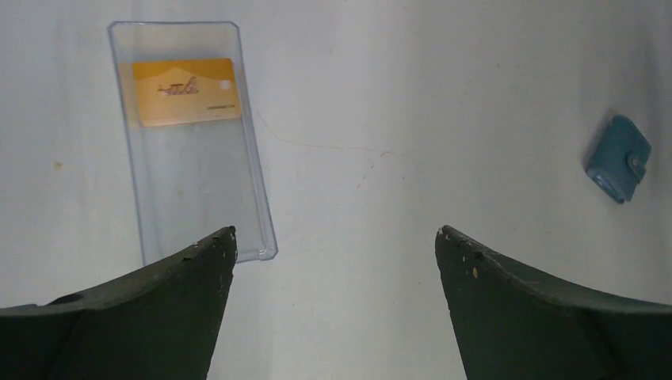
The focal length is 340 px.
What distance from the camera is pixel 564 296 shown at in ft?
0.24

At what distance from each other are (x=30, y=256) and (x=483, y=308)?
0.33 m

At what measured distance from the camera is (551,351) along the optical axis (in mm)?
68

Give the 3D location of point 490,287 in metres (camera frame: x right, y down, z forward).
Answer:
(0.043, 0.027, 0.095)

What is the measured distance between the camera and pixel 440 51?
41.5 cm

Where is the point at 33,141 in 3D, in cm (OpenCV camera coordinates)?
(-25.1, -4.0, 27.7)

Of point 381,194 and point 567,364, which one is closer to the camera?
point 567,364

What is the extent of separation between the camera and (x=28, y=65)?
0.929ft

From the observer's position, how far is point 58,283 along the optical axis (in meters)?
0.27

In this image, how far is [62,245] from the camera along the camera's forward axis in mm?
274

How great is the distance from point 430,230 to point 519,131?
0.19 m

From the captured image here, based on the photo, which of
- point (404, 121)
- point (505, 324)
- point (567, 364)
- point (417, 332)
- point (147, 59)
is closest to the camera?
point (567, 364)

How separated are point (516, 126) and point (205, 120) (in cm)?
37.4

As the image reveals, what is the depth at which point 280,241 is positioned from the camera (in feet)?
1.08

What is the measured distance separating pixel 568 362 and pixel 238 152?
0.30 meters

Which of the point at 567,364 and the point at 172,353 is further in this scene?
the point at 172,353

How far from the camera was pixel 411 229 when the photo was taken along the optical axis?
373 mm
